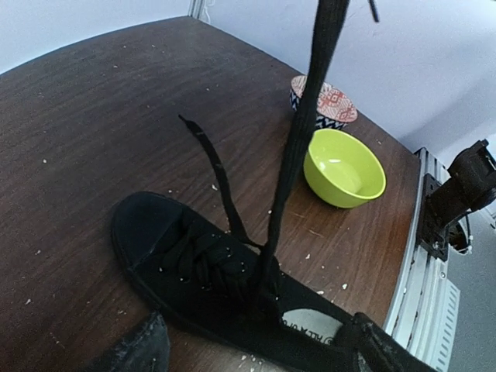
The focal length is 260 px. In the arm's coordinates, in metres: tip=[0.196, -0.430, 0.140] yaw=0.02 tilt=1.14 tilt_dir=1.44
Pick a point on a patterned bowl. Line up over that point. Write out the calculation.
Patterned bowl: pixel (336, 111)
Going straight down, the gripper lands at: (211, 352)
Error right in the image: about 0.169 m
Error up in the image: about 0.359 m
Image right, in the arm's axes = (cos(yaw), sin(yaw)) = (cos(0.02), sin(0.02)) = (1.000, 0.020)
Image up, in the arm's axes = (-sin(yaw), cos(yaw)) = (-0.020, 1.000)
Move = error right * image right + error up * image up = 0.169 * (1.000, 0.020) + 0.359 * (-0.020, 1.000) = (0.162, 0.362) m
Target = tip + move = (0.196, -0.430) + (0.162, 0.362) = (0.358, -0.068) m
Length of the move = sqrt(0.162^2 + 0.362^2) = 0.397 m
Lined up to begin with (within 0.02 m)? 0.397 >= 0.02, so no
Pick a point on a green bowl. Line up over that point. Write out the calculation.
Green bowl: pixel (343, 172)
Going straight down, the gripper lands at: (211, 352)
Error right in the image: about 0.160 m
Error up in the image: about 0.229 m
Image right, in the arm's axes = (cos(yaw), sin(yaw)) = (cos(0.02), sin(0.02)) = (1.000, 0.020)
Image up, in the arm's axes = (-sin(yaw), cos(yaw)) = (-0.020, 1.000)
Move = error right * image right + error up * image up = 0.160 * (1.000, 0.020) + 0.229 * (-0.020, 1.000) = (0.155, 0.232) m
Target = tip + move = (0.196, -0.430) + (0.155, 0.232) = (0.351, -0.198) m
Length of the move = sqrt(0.155^2 + 0.232^2) = 0.279 m
Lined up to begin with (within 0.02 m)? 0.279 >= 0.02, so no
